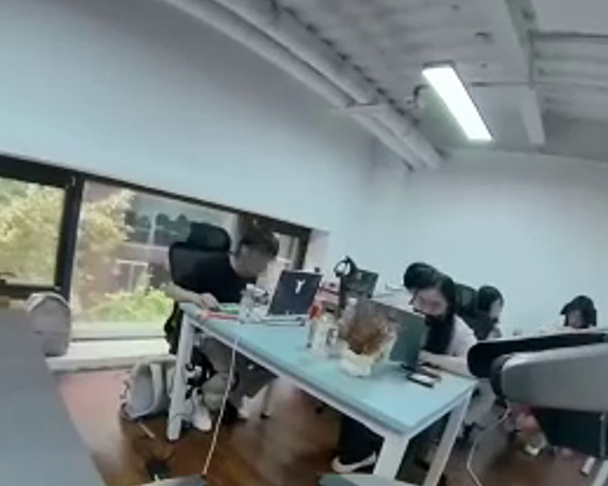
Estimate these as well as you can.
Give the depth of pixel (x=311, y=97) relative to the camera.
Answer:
About 3.5 meters.
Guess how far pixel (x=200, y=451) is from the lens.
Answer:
About 1.5 meters.
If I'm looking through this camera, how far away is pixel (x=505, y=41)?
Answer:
About 2.0 meters.
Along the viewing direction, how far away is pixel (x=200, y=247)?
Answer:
About 2.1 meters.
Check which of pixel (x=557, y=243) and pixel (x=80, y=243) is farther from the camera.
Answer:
Pixel (x=557, y=243).
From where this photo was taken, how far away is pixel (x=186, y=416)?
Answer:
About 1.7 meters.
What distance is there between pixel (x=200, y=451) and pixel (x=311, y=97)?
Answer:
About 3.2 meters.
